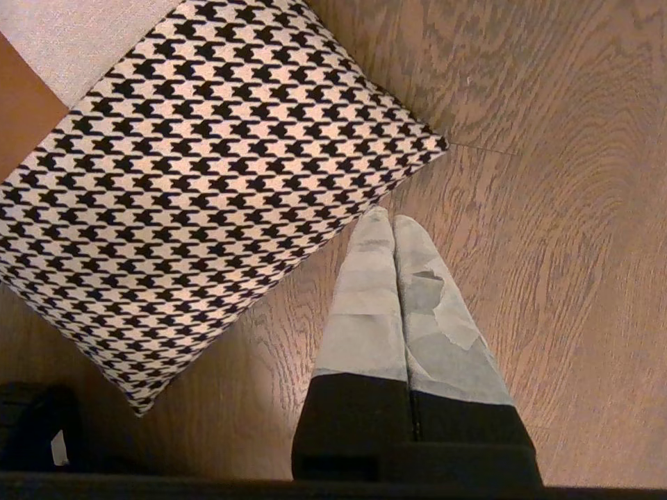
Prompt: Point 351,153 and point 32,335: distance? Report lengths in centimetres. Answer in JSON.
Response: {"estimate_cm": 45.4}

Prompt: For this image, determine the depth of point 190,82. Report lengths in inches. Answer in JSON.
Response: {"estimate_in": 14.3}

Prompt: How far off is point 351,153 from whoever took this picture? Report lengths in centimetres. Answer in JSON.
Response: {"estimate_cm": 40.2}

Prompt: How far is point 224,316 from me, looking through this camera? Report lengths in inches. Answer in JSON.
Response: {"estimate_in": 18.3}

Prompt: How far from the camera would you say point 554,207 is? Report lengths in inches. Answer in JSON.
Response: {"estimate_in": 20.0}

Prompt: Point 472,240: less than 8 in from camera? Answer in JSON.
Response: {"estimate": false}

